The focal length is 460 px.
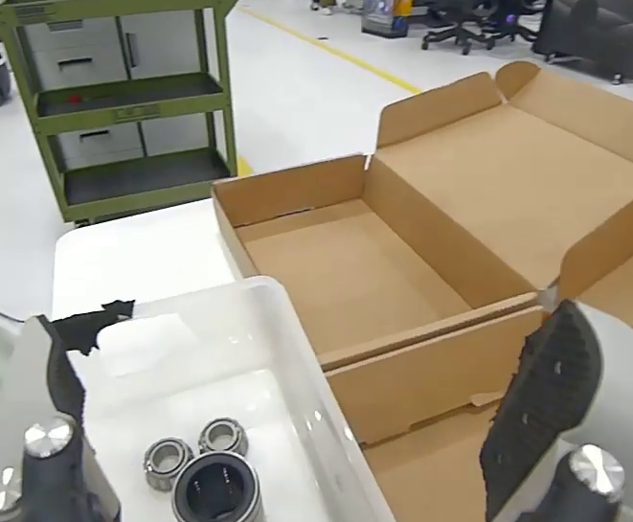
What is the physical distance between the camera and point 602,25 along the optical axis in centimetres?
316.7

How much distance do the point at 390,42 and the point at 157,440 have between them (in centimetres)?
451.1

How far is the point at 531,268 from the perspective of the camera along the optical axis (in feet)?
1.352

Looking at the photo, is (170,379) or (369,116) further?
(369,116)

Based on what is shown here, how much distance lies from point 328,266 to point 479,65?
3.719m

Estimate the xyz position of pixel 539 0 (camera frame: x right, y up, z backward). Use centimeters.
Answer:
(182.5, 214.3, -387.0)

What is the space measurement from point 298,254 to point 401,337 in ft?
0.754

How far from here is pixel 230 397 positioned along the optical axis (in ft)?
1.288

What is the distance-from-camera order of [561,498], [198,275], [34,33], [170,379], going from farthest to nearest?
1. [34,33]
2. [198,275]
3. [170,379]
4. [561,498]

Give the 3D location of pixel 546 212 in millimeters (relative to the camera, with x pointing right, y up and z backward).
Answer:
(228, 48, -465)

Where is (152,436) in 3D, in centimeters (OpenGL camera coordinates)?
(-13.7, -14.4, -36.3)

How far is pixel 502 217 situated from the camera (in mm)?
471

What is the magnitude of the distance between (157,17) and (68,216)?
775 mm

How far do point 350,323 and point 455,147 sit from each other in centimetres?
27.8

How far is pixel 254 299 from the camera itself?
0.373 metres

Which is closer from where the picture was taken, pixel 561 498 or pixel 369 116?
pixel 561 498

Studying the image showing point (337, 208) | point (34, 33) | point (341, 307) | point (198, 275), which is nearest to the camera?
point (341, 307)

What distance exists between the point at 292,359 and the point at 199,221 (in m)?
0.336

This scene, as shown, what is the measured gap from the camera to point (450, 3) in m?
4.172

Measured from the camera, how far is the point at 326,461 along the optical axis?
309mm

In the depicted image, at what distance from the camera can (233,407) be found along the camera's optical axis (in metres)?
0.383

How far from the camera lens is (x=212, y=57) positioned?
1.675 meters
